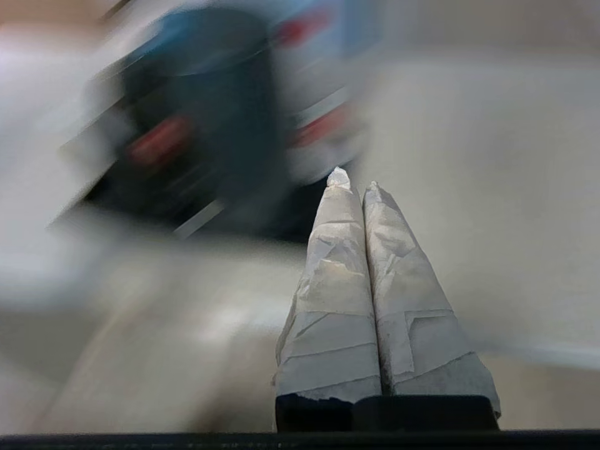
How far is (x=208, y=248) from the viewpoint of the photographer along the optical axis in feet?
1.631

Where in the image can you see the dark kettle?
(205,106)

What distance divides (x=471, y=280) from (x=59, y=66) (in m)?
0.779

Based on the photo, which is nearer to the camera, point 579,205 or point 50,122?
point 579,205

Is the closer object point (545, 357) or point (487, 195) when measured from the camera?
point (545, 357)

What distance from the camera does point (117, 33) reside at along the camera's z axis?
2.611ft

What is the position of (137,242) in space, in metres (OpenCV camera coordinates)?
(-0.200, 0.021, 0.506)

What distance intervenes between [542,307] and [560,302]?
2.0 cm

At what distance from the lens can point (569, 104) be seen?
579mm

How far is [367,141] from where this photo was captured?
576 millimetres

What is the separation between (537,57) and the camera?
653mm

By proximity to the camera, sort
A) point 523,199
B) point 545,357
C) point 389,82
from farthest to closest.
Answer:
point 389,82, point 523,199, point 545,357

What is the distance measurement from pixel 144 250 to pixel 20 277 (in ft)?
0.488

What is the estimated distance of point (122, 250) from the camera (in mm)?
496

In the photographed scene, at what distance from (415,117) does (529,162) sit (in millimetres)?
175

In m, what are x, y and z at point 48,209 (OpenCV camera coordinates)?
(-0.329, -0.020, 0.544)

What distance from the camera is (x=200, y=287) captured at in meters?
0.467

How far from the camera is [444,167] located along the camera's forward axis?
53.1 centimetres
